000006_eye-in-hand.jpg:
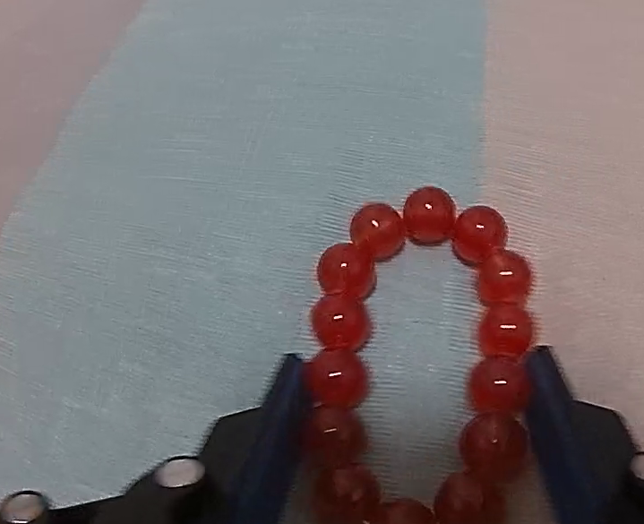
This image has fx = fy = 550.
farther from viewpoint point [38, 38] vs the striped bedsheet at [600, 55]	point [38, 38]
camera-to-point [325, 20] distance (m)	0.19
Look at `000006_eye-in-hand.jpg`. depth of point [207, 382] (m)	0.12
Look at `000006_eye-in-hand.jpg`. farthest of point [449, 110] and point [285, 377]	point [449, 110]
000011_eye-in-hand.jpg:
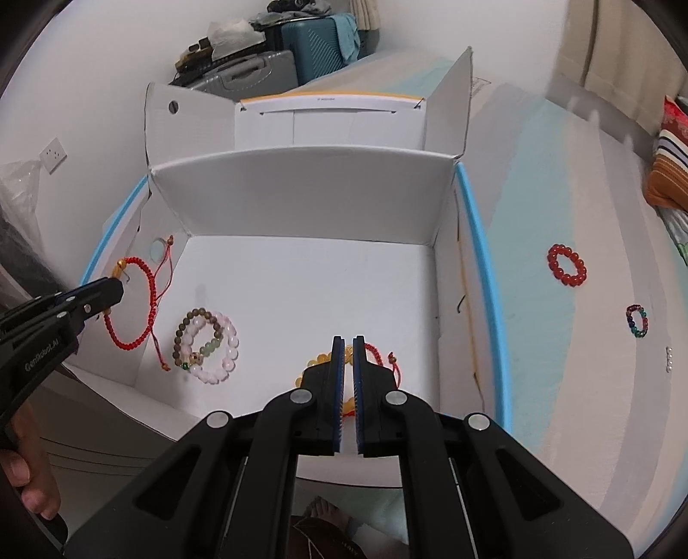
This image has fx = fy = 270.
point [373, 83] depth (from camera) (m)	0.67
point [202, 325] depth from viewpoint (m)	0.25
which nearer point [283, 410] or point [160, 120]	point [283, 410]
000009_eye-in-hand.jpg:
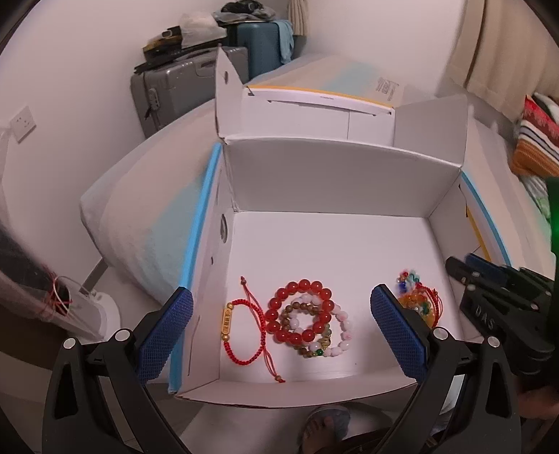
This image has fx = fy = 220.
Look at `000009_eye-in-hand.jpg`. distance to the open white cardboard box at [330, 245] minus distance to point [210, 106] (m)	-0.23
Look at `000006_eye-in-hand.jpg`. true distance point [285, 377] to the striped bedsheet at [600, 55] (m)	0.14
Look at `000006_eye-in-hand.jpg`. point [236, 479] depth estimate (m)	0.08
